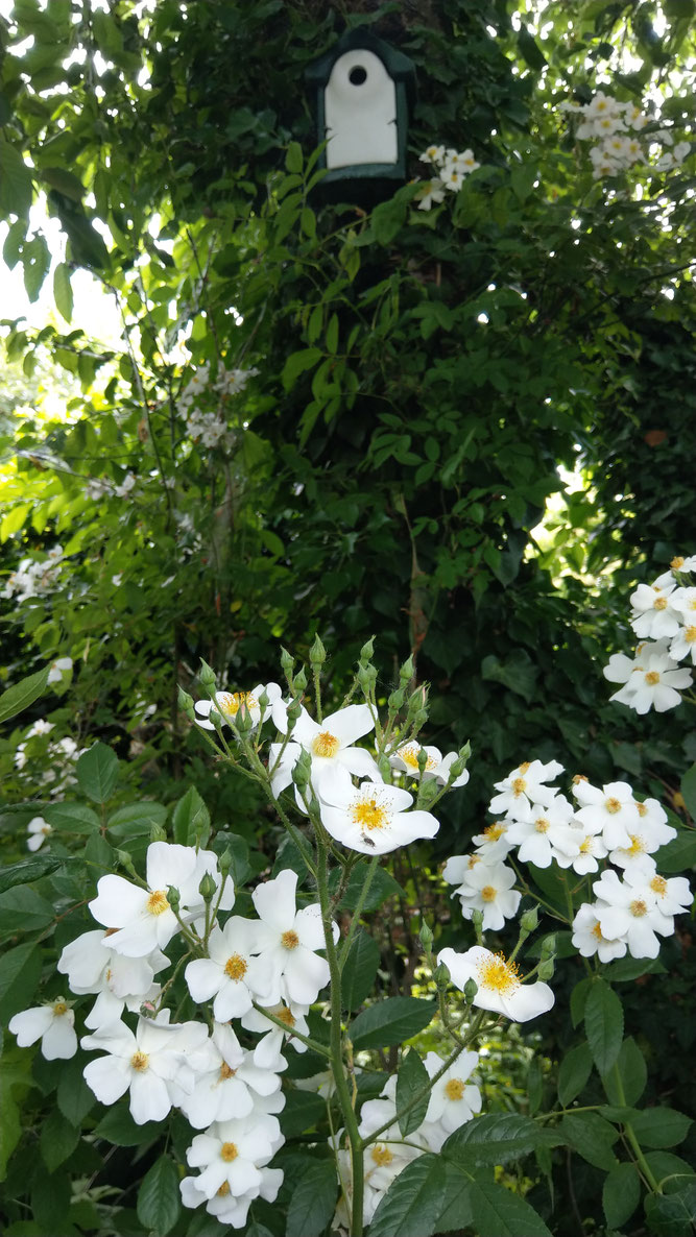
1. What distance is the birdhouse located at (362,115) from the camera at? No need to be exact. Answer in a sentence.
It's about 7 ft away.
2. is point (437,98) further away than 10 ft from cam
No.
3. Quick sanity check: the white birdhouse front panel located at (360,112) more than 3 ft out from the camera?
Yes.
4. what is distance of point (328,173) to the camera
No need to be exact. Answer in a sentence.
It's about 7 ft away.
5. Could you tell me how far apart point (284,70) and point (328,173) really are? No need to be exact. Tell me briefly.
Roughly 1 ft.
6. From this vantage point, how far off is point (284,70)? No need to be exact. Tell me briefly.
Looks like 7 ft.
